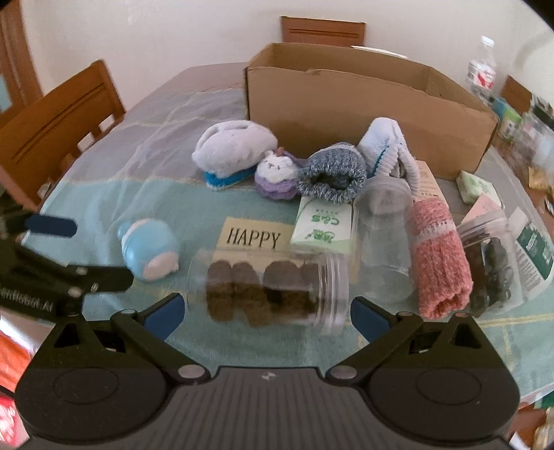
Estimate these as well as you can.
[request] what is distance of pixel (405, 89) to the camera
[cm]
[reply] approx. 18.7 centimeters
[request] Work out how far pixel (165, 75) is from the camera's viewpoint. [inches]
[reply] approx. 43.8 inches
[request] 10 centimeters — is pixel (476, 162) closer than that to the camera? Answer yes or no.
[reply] no
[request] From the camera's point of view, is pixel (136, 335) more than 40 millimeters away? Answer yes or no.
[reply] yes
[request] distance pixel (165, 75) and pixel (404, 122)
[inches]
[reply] approx. 53.6 inches
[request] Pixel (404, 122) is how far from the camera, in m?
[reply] approx. 0.216 meters
